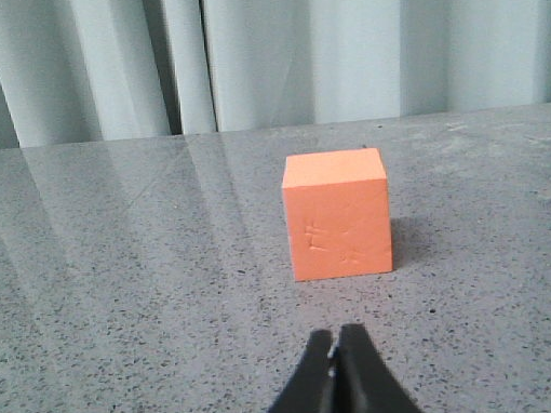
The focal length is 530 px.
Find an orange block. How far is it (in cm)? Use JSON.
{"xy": [335, 190], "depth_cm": 29.7}
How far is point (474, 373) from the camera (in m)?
0.234
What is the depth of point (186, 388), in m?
0.243
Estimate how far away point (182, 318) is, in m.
0.296
